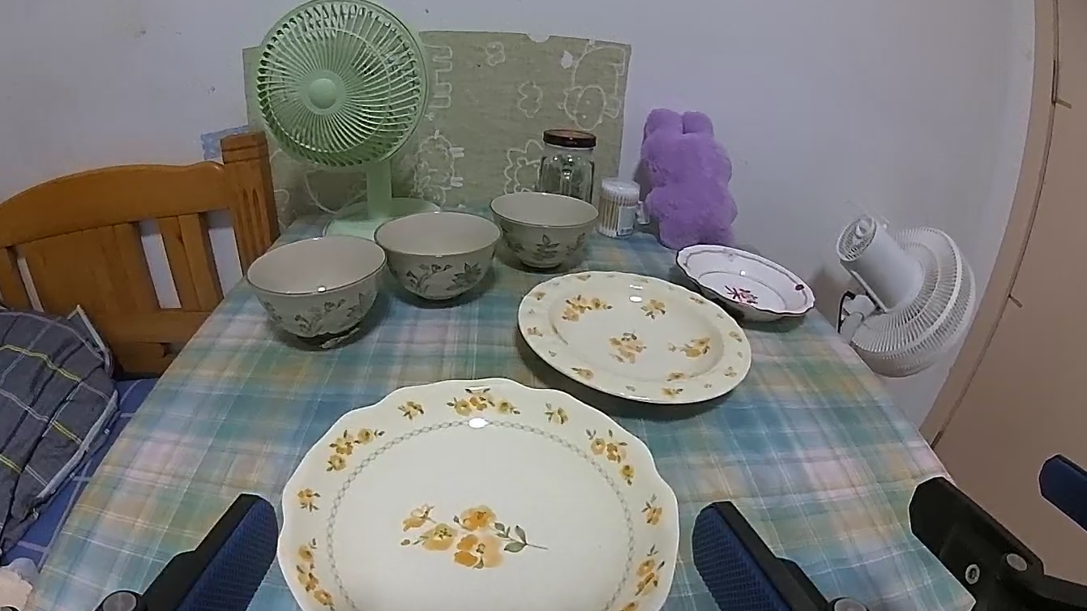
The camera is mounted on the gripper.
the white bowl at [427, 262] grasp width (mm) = 97
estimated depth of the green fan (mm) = 464
